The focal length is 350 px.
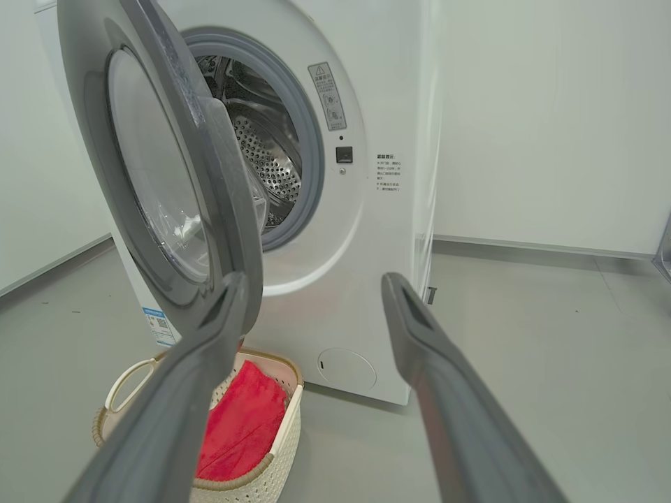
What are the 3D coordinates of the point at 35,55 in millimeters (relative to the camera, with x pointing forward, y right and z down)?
(972, -913, -606)

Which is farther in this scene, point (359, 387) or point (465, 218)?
point (465, 218)

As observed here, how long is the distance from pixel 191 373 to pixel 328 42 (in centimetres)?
41.2

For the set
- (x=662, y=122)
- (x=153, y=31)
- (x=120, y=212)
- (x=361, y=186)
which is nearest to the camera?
(x=153, y=31)

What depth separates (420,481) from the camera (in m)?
0.511

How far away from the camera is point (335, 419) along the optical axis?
61.8cm

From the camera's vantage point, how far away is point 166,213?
1.921 ft

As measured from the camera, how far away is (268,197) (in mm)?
562

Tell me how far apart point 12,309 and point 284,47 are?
1.258 meters

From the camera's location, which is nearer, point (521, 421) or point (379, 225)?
point (379, 225)

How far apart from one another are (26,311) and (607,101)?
1724mm

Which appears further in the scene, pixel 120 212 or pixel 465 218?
pixel 465 218

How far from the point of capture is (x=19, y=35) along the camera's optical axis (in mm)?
932

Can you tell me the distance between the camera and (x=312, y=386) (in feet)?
2.256

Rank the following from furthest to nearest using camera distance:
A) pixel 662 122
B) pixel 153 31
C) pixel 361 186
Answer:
1. pixel 662 122
2. pixel 361 186
3. pixel 153 31

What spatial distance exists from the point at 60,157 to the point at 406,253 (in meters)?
1.210

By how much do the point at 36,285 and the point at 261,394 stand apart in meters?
1.193

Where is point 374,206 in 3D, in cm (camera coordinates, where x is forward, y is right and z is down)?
(46.0, 5.0, -5.8)

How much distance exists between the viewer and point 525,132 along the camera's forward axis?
93.4cm

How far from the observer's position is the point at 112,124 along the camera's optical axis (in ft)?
1.710

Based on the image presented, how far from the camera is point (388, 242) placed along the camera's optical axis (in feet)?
1.561

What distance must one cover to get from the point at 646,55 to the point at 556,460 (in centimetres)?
85.3

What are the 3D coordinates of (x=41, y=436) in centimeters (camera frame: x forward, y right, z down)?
(57.9, -58.0, 36.4)
